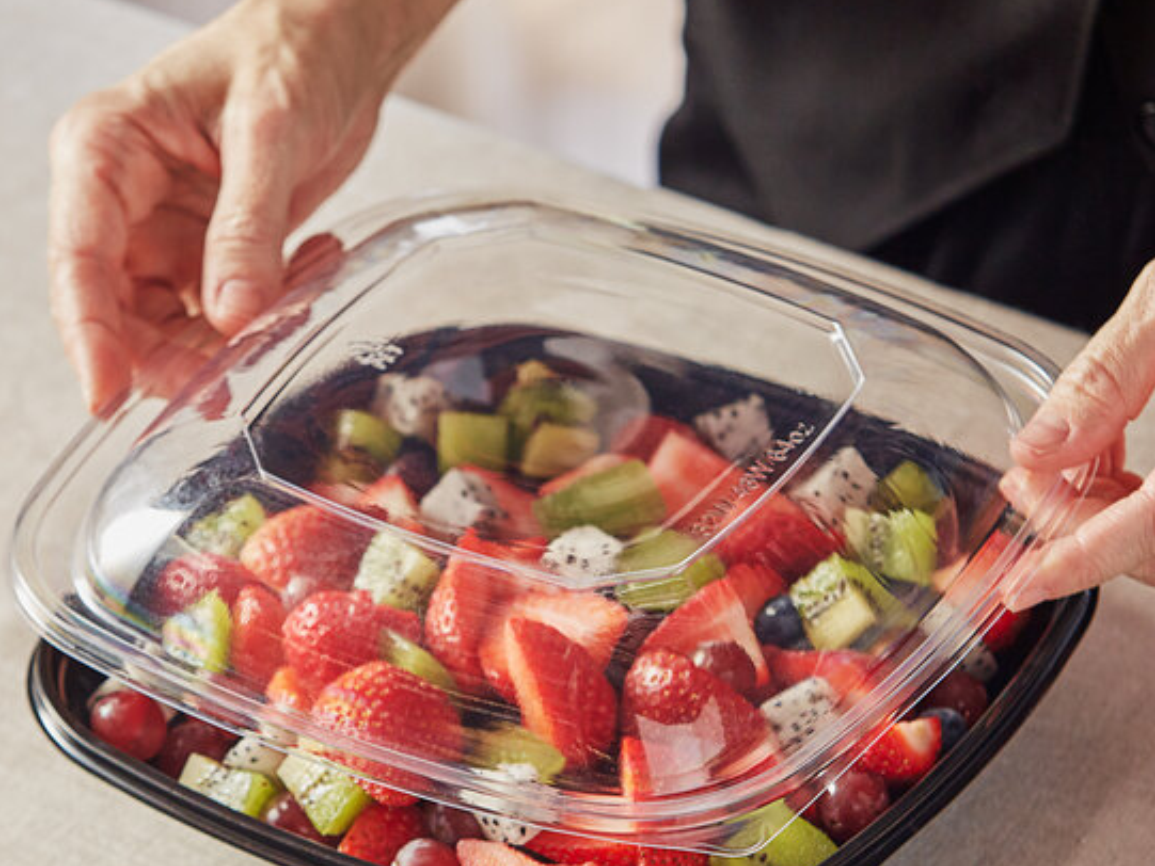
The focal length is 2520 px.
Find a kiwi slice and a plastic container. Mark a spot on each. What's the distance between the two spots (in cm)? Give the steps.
Kiwi slice: at (605, 502), depth ≈ 69.0 cm
Plastic container: at (560, 527), depth ≈ 68.2 cm
Gap in the image plane ≈ 1.4 cm
Depth gap = 69.0 − 68.2 = 0.8 cm
Total distance = √(gap in the image plane² + depth gap²) = √(1.4² + 0.8²) = 1.6 cm
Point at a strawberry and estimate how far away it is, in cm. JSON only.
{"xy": [462, 615], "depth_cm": 64.0}
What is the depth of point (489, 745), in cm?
62.5
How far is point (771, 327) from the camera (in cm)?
72.7
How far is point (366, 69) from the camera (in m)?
0.86
